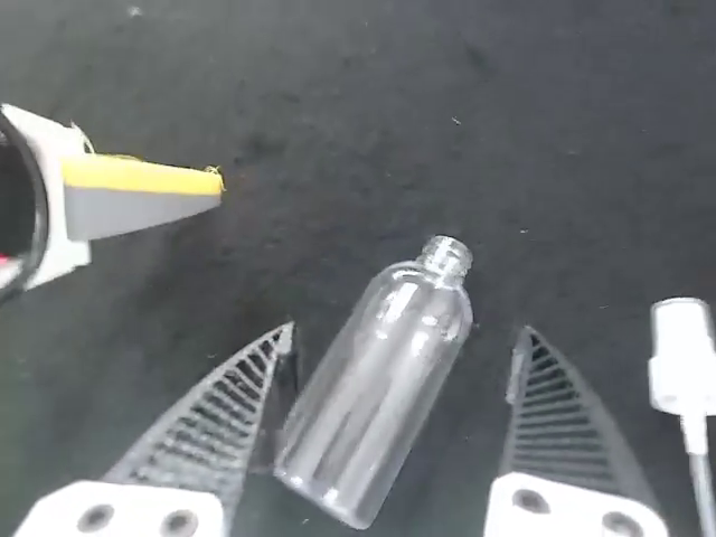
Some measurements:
The surface at [611, 463] is at a depth of 86 millimetres.
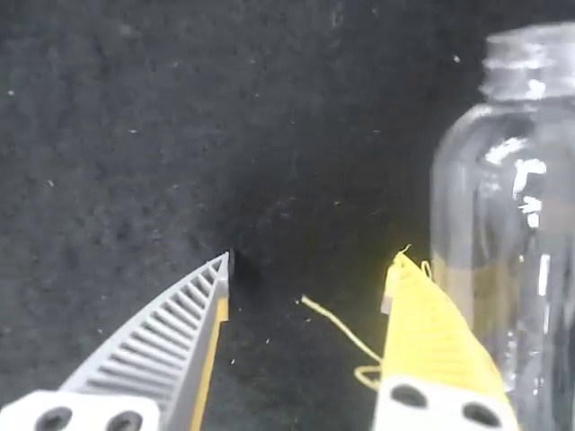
The surface at [58, 146] is at a depth of 125 millimetres.
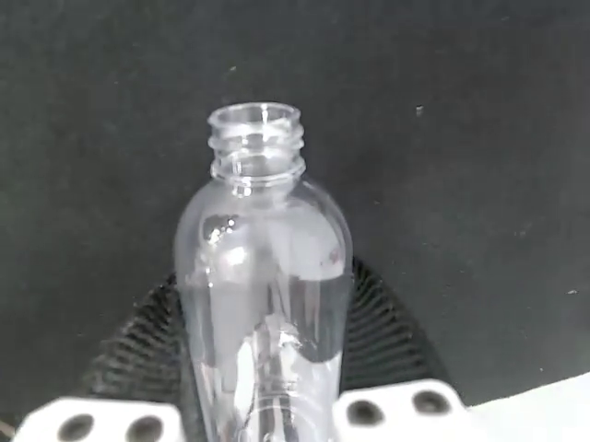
The surface at [430, 315] is at a depth of 181 millimetres.
